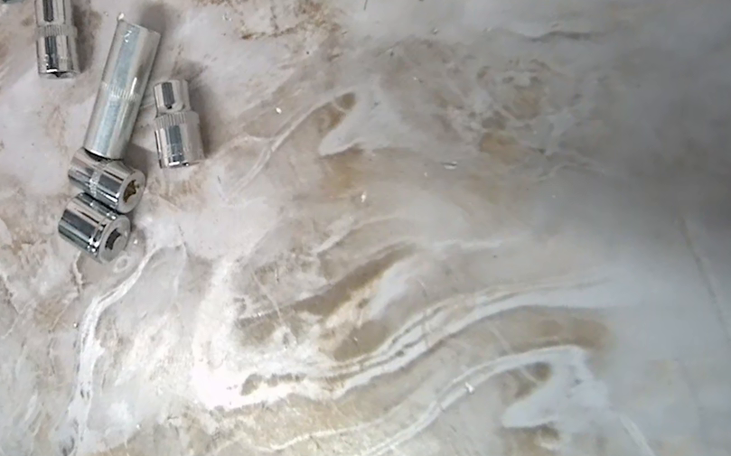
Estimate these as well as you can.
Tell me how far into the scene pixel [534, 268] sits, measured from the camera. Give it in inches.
approximately 7.8 inches
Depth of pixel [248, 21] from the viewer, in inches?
approximately 8.3 inches
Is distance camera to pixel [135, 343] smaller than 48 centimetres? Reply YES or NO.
YES
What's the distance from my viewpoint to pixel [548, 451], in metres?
approximately 0.203 metres
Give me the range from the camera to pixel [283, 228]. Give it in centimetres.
approximately 21.4 centimetres
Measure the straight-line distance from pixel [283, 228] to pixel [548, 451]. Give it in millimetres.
approximately 99 millimetres
